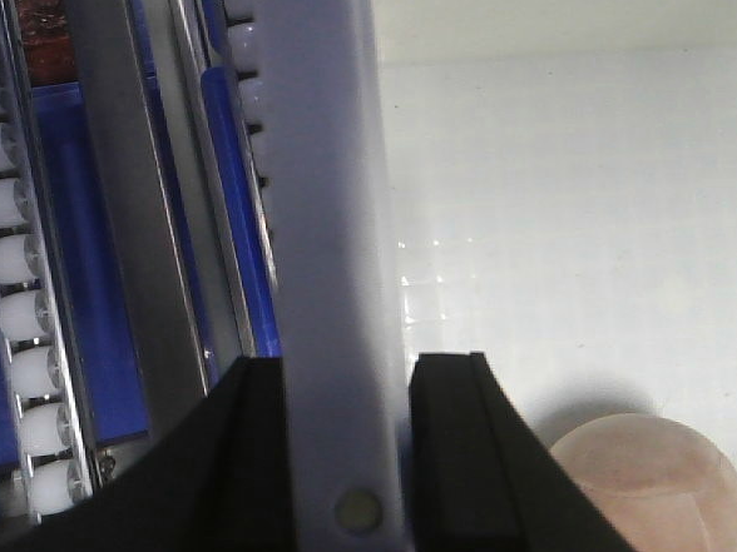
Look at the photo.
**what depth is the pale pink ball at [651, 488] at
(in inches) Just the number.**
8.7

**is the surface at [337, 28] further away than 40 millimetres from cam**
Yep.

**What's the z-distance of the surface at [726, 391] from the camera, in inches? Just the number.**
12.0

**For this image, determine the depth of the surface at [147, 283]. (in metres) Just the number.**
0.359

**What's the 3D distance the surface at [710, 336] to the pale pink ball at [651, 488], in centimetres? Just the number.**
11.8

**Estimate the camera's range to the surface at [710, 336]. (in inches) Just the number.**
12.0

